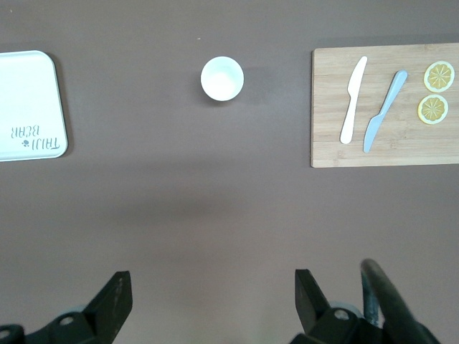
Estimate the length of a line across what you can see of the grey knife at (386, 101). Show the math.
True size: about 16.5 cm
Endpoints: (363, 147), (403, 70)
Size in the image = sqrt((403 - 363)^2 + (147 - 70)^2) = 87 px
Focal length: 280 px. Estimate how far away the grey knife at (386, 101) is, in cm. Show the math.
Depth = focal length * true size / size in the image = 280 * 16.5 / 87 = 53.1 cm
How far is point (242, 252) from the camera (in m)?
0.628
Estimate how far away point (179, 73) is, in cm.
57.0
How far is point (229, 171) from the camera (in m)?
0.599
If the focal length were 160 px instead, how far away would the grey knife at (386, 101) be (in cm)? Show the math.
Depth = focal length * true size / size in the image = 160 * 16.5 / 87 = 30.3 cm
